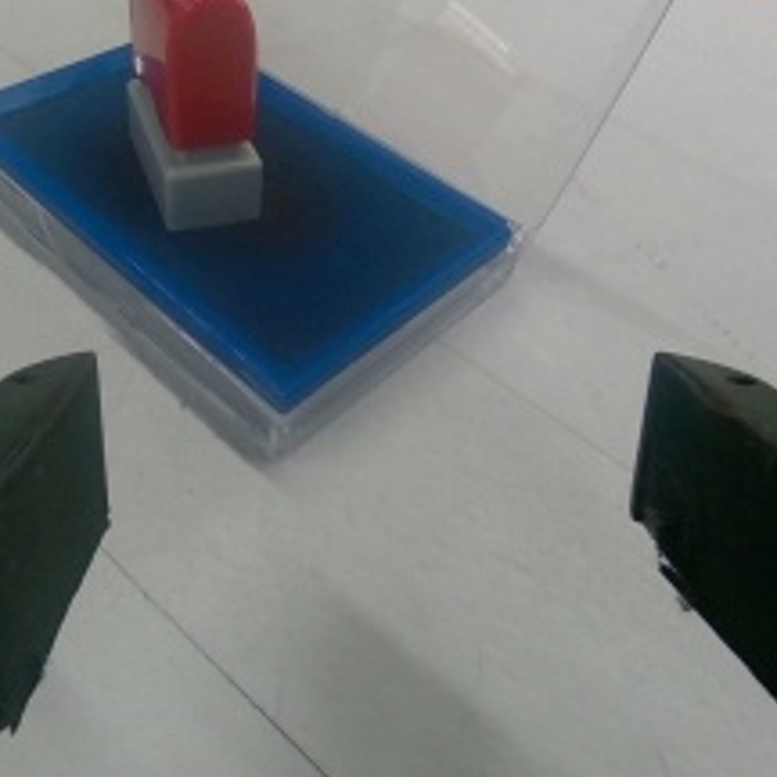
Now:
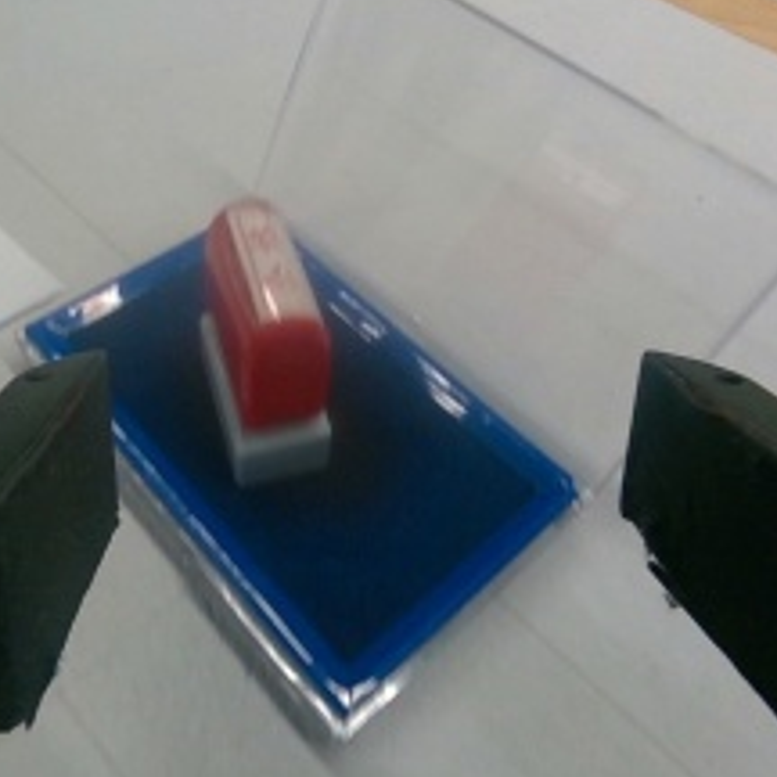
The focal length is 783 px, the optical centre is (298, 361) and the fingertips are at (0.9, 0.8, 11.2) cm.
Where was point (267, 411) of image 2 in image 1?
[194, 128]
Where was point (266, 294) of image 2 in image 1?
out of view
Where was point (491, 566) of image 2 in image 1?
[428, 289]
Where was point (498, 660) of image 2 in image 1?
[441, 390]
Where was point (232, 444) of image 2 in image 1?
[160, 182]
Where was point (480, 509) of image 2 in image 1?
[416, 247]
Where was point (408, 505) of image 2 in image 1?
[343, 244]
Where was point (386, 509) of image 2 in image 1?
[321, 247]
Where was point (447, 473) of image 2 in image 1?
[382, 219]
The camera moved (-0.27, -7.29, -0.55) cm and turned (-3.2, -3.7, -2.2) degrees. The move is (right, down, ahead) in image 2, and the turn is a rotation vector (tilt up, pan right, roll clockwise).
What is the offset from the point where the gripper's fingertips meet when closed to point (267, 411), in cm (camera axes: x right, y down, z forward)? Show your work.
In image 1: (194, 128)
Lens distortion: small
Without the rotation = (194, 128) rotated by (3.2, 3.7, 2.2) degrees = (254, 78)
Disparity in y = 78 - 411 = -333 px
Pixels from centre = 78 - 361 = -283 px
Depth = (focal length × move down - pixels from centre × move ahead) / disparity = (783 × (-7.29) - (-283) × (-0.55)) / (-333) = (-5708.07 - 155.65) / (-333) = -5863.72 / (-333) = 17.6 cm
Right of the camera = (x - centre x) × depth / focal length = (267 - 298) × 17.6 / 783 = -0.7 cm
Down from the camera = (y - centre y) × depth / focal length = (411 - 361) × 17.6 / 783 = 1.1 cm
From the fingertips = (right, down, depth) - fingertips = (-0.7, 1.1, 17.6) - (0.9, 0.8, 11.2) = (-1.6, 0.3, 6.4) cm
Between the fingers? no
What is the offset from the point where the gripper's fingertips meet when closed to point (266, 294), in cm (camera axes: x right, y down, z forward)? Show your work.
In image 1: out of view, so can't triangulate
Depth ≈ 15.8 cm
Right of the camera = (x - centre x) × depth / focal length = (266 - 298) × 15.8 / 783 = -0.6 cm
Down from the camera = (y - centre y) × depth / focal length = (294 - 361) × 15.8 / 783 = -1.4 cm
From the fingertips = (right, down, depth) - fingertips = (-0.6, -1.4, 15.8) - (0.9, 0.8, 11.2) = (-1.5, -2.2, 4.6) cm
Between the fingers? no
